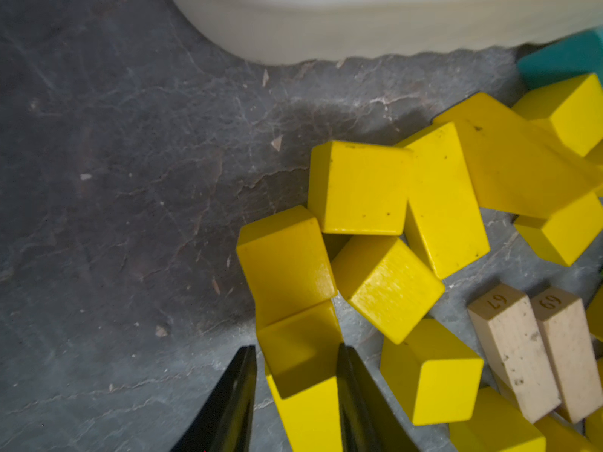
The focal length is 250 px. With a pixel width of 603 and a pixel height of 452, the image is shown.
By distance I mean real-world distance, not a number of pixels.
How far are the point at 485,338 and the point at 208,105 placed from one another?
0.174m

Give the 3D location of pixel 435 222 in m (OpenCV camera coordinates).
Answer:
(0.058, -0.001, 0.111)

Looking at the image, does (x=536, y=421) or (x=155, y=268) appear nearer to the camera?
(x=155, y=268)

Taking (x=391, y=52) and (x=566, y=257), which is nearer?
(x=391, y=52)

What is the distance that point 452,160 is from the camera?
0.353 ft

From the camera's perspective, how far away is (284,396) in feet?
0.312

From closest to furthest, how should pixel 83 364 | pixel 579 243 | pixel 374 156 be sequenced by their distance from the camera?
pixel 374 156 < pixel 83 364 < pixel 579 243

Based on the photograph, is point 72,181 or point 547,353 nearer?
point 72,181

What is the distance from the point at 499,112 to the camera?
0.111 meters

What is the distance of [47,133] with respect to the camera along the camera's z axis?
0.089 meters

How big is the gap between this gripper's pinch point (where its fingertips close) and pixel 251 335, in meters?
0.032

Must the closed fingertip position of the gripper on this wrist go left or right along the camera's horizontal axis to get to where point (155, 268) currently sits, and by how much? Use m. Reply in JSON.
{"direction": "left", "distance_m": 0.059}

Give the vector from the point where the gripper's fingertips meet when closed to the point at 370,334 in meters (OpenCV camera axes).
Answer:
(0.039, 0.004, 0.037)

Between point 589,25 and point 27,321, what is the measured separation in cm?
27.2

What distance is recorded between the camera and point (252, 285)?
87 millimetres

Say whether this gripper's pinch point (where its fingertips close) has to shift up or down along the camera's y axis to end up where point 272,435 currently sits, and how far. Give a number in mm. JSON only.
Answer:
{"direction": "down", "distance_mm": 54}

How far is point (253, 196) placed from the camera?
108mm

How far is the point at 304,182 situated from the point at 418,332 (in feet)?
0.285

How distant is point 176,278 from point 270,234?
53 mm

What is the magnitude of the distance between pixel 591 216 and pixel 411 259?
4.10 inches

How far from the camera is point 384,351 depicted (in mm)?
135

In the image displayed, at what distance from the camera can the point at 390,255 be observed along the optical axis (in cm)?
9.6

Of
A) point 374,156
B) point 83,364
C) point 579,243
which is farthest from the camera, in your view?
point 579,243

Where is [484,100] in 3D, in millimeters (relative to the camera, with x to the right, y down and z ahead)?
(82, -53, 115)

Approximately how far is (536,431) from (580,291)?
0.266 feet

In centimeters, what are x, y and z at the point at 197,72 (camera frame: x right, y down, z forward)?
(-4.1, -5.6, 9.5)

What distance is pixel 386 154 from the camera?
8.8 cm
